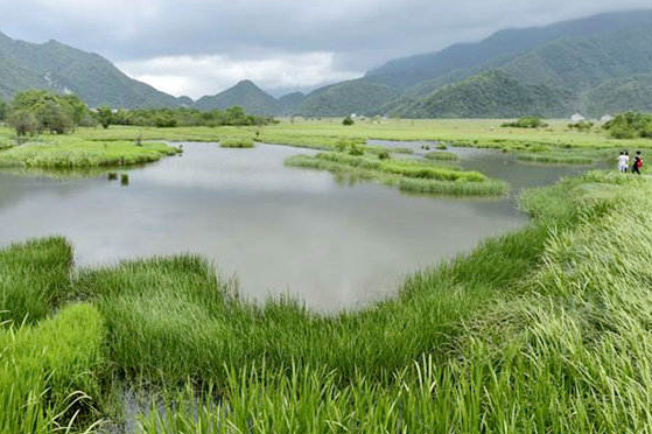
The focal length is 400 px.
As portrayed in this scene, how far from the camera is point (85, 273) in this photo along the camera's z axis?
9377 millimetres

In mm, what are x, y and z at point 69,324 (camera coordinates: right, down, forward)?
(-4103, 1722, 5758)

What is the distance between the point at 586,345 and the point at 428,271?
5.31 m

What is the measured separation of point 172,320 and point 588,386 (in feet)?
19.2

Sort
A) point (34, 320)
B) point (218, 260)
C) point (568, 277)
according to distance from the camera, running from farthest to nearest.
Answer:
point (218, 260) > point (568, 277) > point (34, 320)

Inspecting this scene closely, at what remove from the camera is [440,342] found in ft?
22.9

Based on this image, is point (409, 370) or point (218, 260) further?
point (218, 260)

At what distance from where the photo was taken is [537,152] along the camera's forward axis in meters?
58.9

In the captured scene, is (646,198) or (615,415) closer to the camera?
(615,415)

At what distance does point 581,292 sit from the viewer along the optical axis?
7.34 meters

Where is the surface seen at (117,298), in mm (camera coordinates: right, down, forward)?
(-4369, 1688, 7670)

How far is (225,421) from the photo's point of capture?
337cm

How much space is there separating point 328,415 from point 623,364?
2.98 m

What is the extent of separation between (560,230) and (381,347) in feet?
31.0

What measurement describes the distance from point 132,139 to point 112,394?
6680 cm

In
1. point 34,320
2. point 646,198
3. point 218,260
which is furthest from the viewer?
point 646,198

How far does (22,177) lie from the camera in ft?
85.5

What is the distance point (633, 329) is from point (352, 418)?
12.3 feet

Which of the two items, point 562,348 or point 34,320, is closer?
point 562,348

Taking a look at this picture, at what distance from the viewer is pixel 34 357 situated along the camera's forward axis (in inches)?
179

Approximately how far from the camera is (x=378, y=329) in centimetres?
688

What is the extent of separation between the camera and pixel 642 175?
26272 millimetres

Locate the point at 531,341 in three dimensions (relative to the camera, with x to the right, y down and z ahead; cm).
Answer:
(289, 182, 633)
